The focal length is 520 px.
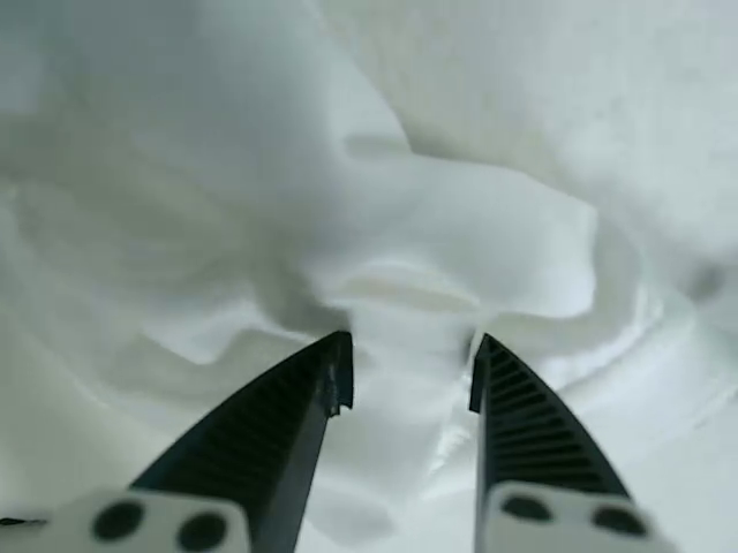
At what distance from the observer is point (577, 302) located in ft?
0.456

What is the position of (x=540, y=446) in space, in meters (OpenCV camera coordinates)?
(0.028, 0.030, 0.092)

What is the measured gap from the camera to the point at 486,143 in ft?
0.415

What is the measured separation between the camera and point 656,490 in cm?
17.4

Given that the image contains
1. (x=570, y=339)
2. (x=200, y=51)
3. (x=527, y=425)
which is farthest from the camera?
(x=570, y=339)

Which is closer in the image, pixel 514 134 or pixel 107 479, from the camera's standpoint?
pixel 514 134

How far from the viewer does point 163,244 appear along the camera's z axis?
0.142 metres

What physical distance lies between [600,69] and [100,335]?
0.152 m

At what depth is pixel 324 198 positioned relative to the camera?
133mm

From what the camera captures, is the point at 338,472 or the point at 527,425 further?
the point at 338,472

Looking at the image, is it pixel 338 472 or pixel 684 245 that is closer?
pixel 684 245

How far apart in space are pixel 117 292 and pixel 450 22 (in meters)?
0.113

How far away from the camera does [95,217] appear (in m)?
0.140

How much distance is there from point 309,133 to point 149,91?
0.128 ft

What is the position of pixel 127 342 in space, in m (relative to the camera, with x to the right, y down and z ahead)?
(-0.076, 0.020, 0.156)

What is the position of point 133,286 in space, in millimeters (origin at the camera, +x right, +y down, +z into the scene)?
(-70, 3, 147)

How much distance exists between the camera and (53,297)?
0.149m

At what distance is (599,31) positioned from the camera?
114mm

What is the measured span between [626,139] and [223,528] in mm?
116

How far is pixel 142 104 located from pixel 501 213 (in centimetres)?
9.1

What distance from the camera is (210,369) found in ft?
0.517

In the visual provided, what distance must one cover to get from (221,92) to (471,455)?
0.128 metres

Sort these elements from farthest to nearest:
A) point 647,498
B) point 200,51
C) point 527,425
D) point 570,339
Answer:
point 647,498, point 570,339, point 200,51, point 527,425
